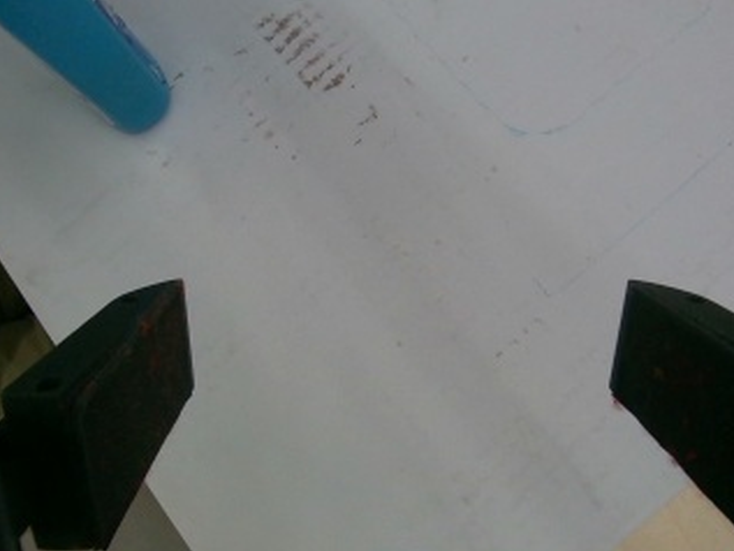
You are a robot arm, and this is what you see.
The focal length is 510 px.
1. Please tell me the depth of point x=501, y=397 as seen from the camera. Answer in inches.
It's about 10.2 inches away.
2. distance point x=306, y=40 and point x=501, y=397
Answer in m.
The distance is about 0.234 metres.
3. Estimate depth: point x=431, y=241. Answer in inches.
The camera is 10.8 inches from point x=431, y=241.
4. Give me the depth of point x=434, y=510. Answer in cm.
About 25.4 centimetres from the camera.
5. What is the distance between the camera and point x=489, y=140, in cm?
I'd say 28.1 centimetres.
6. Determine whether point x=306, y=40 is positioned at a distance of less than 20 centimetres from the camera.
no
